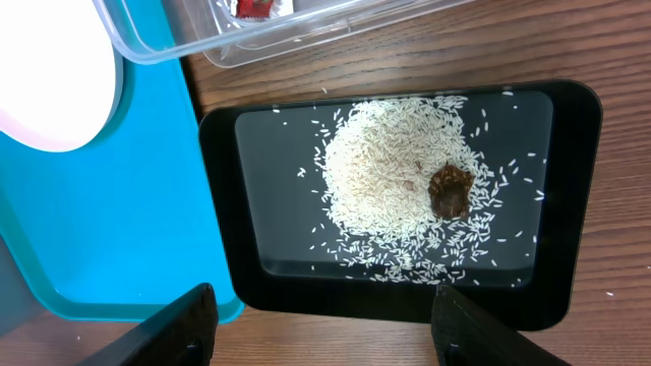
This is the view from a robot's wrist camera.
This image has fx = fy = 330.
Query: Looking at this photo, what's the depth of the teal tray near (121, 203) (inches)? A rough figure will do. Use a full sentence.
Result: The depth of the teal tray near (121, 203) is 14 in.
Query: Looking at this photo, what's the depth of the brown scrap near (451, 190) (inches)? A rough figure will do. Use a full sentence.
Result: The depth of the brown scrap near (451, 190) is 10 in.
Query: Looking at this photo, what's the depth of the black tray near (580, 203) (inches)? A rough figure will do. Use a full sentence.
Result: The depth of the black tray near (580, 203) is 8 in.
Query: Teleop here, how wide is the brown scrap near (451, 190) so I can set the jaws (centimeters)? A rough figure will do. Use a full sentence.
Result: The width of the brown scrap near (451, 190) is 3 cm.
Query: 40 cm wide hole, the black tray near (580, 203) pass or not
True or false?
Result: true
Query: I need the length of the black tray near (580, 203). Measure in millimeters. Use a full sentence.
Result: The longest side of the black tray near (580, 203) is approximately 274 mm.
